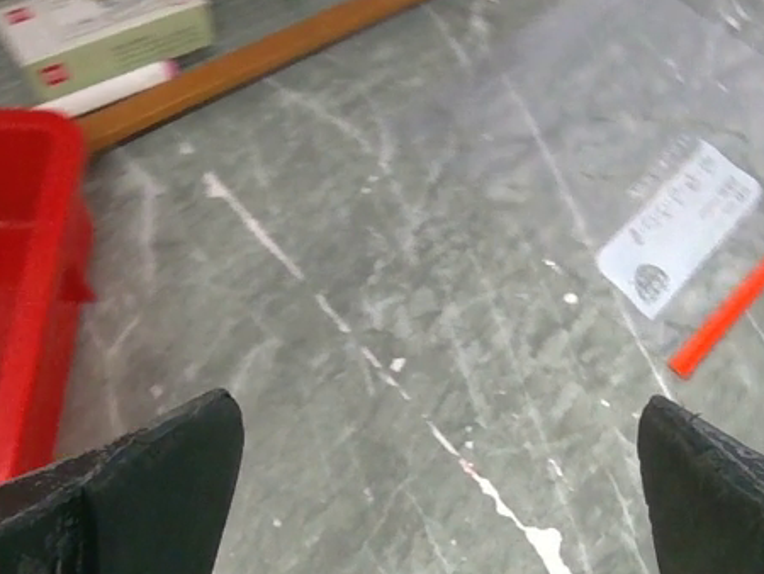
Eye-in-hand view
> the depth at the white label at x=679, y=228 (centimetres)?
approximately 47.6 cm
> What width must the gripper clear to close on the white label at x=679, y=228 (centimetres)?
approximately 5.2 cm
